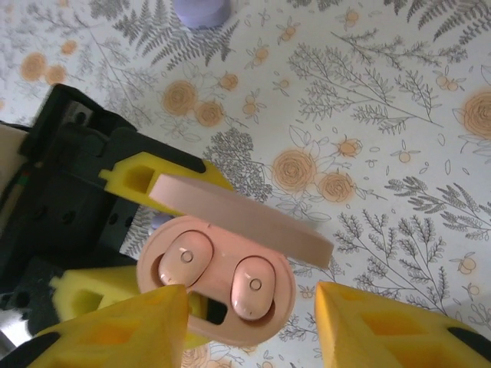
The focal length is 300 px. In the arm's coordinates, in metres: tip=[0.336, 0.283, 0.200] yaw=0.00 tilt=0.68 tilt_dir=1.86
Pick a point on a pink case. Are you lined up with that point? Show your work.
Pink case: pixel (241, 228)
Going straight down, the gripper lands at: (256, 293)
Error right in the picture ≈ 0.002 m
Error up in the picture ≈ 0.021 m
Picture right, in the arm's axes = (cos(yaw), sin(yaw)) = (cos(0.00), sin(0.00)) = (1.000, 0.000)
Picture up, in the arm's axes = (-sin(yaw), cos(yaw)) = (0.000, 1.000)
Move = error right * picture right + error up * picture up = 0.002 * (1.000, 0.000) + 0.021 * (0.000, 1.000) = (0.002, 0.021) m
New position = tip + move = (0.336, 0.283) + (0.002, 0.021) = (0.338, 0.304) m
Length of the move = sqrt(0.002^2 + 0.021^2) = 0.021 m
Lined up (within 0.02 m)? 0.021 >= 0.02, so no
